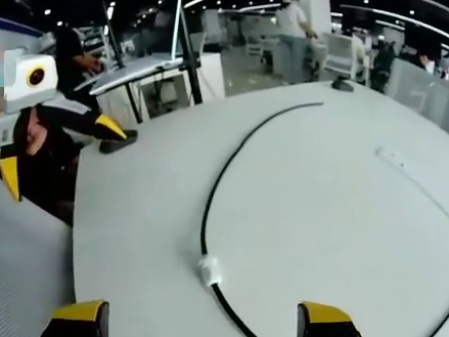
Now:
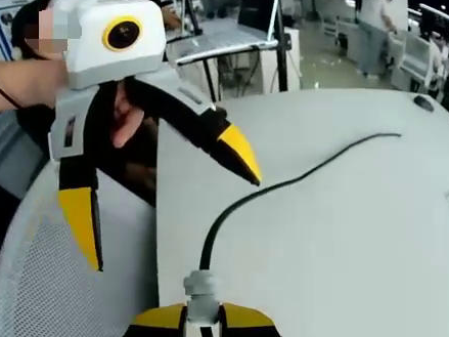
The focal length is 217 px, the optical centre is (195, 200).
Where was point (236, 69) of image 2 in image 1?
[166, 103]
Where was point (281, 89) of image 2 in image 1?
[195, 105]
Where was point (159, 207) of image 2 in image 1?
[75, 221]
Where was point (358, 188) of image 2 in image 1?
[269, 166]
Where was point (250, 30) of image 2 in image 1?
[161, 55]
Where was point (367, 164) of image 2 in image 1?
[278, 144]
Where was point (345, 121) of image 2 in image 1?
[254, 116]
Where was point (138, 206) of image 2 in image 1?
[58, 224]
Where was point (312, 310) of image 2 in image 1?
[234, 287]
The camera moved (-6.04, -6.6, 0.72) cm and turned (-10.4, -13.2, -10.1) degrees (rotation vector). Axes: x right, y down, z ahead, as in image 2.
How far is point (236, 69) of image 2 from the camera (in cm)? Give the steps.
Match in image 1: (166, 103)
Lens distortion: too large to triangulate
Depth ~ 227.8 cm
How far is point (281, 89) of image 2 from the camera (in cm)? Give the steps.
Match in image 1: (195, 105)
Lens distortion: too large to triangulate
Depth ~ 64.2 cm
